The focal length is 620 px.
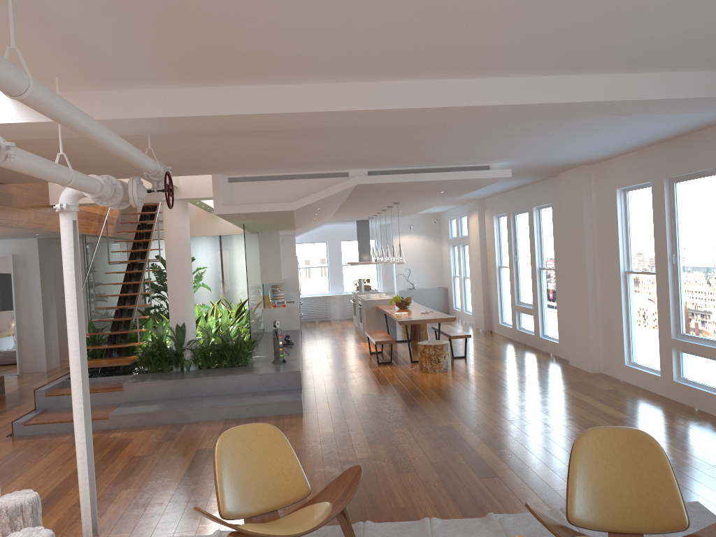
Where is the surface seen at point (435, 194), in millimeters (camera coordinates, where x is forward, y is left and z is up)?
(8924, -1112, 1062)

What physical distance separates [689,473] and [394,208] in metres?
7.44

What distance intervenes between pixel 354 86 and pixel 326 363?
677cm

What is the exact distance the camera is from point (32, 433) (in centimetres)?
664

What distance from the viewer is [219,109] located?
3781mm

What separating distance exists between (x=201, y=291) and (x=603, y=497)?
10.2 metres

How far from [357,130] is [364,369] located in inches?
202

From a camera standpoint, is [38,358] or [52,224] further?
[38,358]

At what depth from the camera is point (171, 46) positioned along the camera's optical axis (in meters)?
3.04

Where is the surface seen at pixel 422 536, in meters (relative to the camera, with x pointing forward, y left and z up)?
(3.74, -0.39, -1.62)

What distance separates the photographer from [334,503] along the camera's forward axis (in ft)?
11.0

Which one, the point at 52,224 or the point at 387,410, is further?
the point at 52,224

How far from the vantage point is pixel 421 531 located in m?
3.81

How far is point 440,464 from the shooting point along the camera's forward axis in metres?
4.99

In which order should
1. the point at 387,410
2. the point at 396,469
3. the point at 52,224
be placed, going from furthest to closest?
the point at 52,224, the point at 387,410, the point at 396,469

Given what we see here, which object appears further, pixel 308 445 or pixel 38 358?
pixel 38 358

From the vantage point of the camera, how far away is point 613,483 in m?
3.15

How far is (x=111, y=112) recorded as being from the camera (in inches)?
147

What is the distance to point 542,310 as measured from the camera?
10134 millimetres

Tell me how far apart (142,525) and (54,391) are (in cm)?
389

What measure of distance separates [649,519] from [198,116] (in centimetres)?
331

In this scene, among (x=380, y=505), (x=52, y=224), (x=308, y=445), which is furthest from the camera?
(x=52, y=224)

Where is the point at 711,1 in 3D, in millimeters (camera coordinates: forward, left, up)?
(2867, -1634, 1233)
